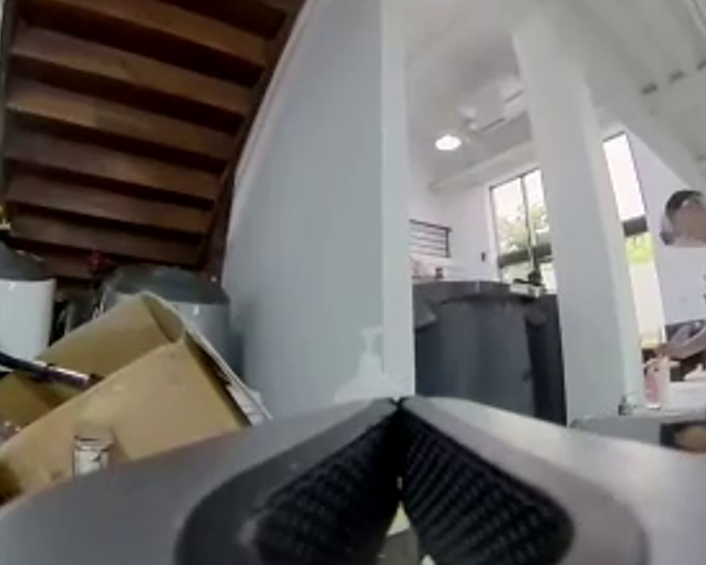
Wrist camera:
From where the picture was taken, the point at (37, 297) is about 1.14 metres away.
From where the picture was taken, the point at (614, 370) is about 1.21 metres away.
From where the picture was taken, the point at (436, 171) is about 7.06 metres away.
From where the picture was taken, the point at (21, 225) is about 1.86 metres away.
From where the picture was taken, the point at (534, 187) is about 5.95 metres away.
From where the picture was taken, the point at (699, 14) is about 1.45 metres away.
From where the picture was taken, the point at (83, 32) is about 1.34 metres away.
